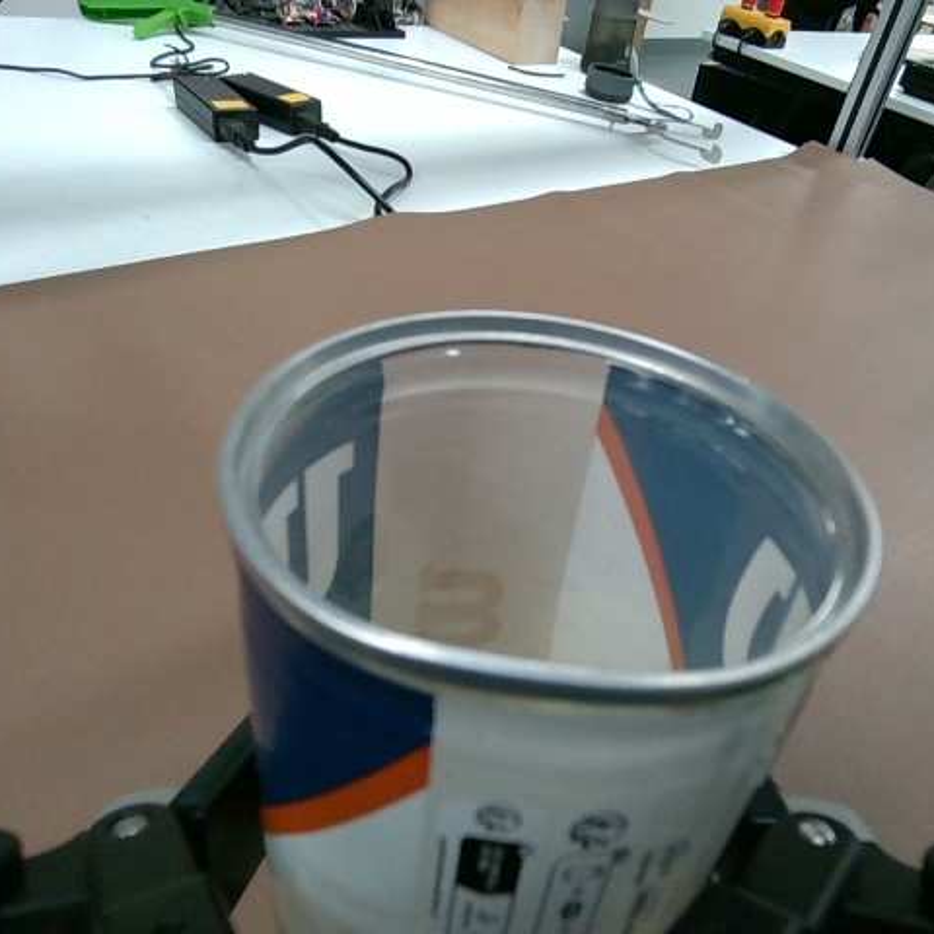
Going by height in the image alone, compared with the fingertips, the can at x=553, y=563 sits higher.
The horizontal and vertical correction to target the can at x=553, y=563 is 1.2 cm to the right and 4.2 cm up.
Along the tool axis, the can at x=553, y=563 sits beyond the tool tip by 0.7 cm.
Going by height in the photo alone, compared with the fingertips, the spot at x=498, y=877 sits lower.
